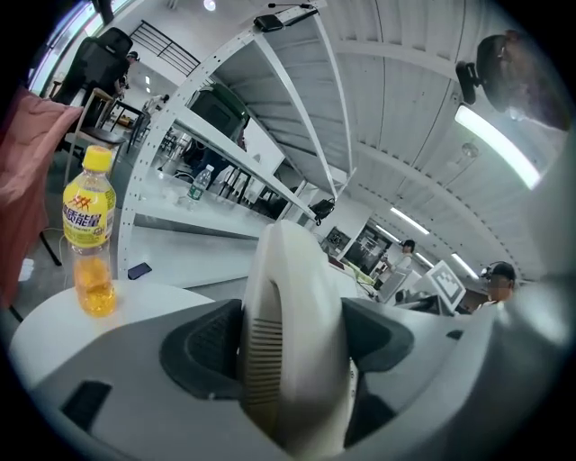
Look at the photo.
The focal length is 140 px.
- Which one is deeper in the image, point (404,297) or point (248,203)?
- Point (248,203).
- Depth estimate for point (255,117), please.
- 959 millimeters.
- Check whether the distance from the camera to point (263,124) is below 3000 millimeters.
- Yes.
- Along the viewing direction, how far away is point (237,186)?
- 4029 millimeters.
